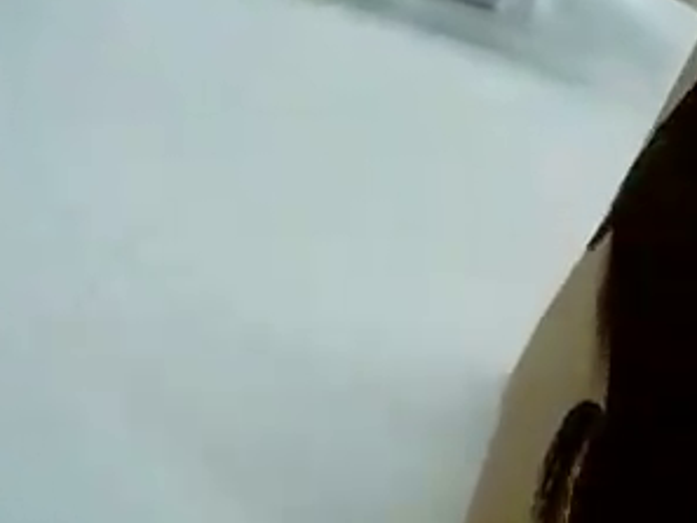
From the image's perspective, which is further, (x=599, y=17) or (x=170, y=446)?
(x=599, y=17)

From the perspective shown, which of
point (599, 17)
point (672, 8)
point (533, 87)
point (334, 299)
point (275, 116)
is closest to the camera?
point (334, 299)

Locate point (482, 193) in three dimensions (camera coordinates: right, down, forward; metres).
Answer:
(0.069, -0.037, 0.253)

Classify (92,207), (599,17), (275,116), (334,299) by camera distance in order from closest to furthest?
(334,299), (92,207), (275,116), (599,17)

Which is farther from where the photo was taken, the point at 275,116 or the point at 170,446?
the point at 275,116

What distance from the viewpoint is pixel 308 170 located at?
25.6cm

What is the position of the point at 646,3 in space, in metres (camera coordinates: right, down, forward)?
(0.440, -0.446, 0.626)

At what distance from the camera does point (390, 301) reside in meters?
0.204

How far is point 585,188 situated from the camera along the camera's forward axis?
26.5cm

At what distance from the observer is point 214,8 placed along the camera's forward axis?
40.6 centimetres

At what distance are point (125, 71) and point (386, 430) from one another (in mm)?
318

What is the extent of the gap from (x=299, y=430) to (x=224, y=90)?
0.230m

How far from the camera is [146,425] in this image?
16.5 cm

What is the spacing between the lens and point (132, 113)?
0.953 ft

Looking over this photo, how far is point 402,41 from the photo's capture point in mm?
370

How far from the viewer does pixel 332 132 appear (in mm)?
280

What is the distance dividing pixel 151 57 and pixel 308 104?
0.499 feet

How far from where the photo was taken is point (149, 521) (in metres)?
0.142

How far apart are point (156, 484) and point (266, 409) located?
0.049 metres

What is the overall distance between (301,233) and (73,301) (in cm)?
11.0

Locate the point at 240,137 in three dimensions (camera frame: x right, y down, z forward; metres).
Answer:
(-0.063, -0.070, 0.273)

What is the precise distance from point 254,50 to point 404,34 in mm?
122

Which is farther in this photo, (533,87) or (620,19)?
(620,19)
